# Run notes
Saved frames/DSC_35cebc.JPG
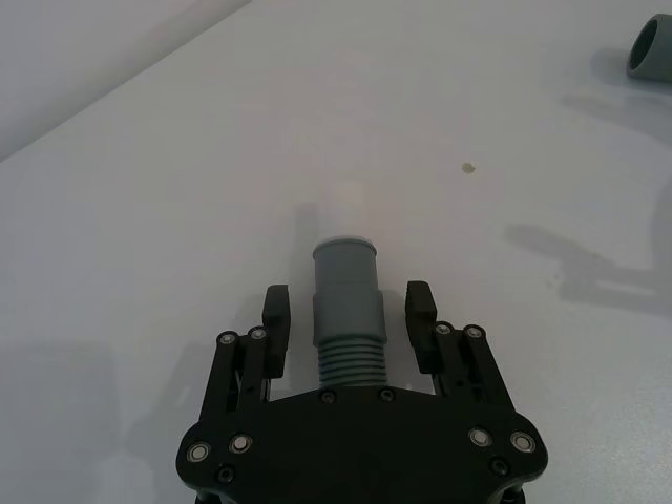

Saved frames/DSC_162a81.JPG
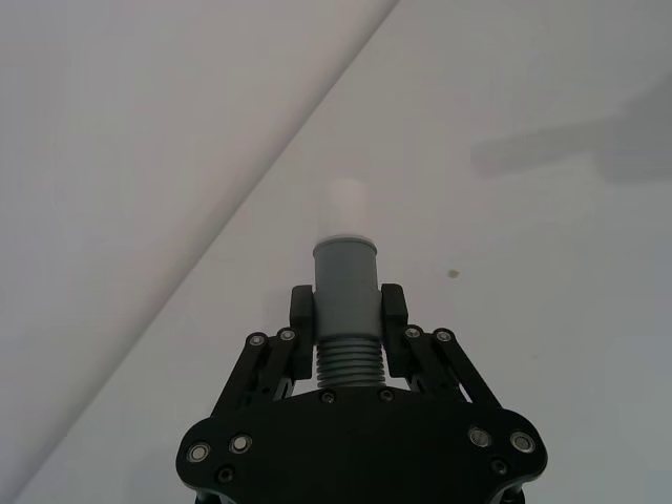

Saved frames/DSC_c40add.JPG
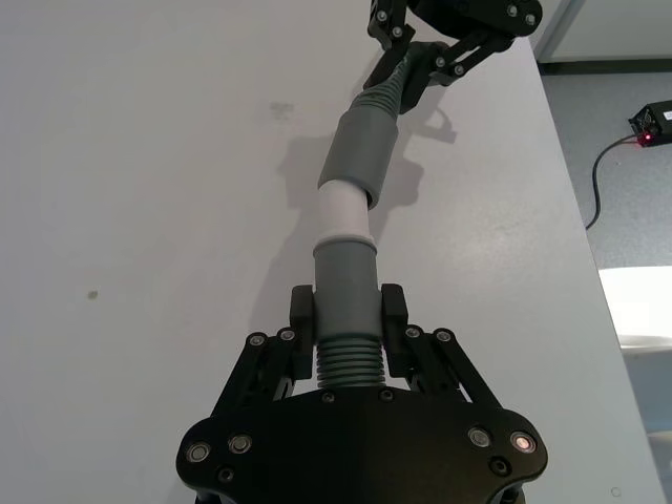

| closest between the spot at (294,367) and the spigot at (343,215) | spot at (294,367) |
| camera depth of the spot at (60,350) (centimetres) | 24.6 |
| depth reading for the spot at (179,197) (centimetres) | 28.8 |
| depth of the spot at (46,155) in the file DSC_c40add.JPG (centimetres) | 29.9 |
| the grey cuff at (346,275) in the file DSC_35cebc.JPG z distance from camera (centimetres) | 15.8 |
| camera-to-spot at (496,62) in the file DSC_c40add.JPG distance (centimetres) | 33.8 |
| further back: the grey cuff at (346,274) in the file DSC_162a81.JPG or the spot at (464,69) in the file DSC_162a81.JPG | spot at (464,69) in the file DSC_162a81.JPG |
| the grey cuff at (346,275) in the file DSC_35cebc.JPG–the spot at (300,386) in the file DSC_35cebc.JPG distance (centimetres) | 4.8 |
